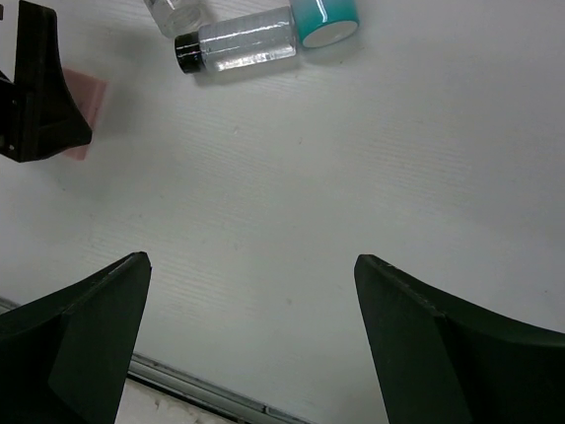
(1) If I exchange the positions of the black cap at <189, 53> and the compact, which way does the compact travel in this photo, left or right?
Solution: Right
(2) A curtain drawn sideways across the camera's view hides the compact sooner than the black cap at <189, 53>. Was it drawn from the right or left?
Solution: Left
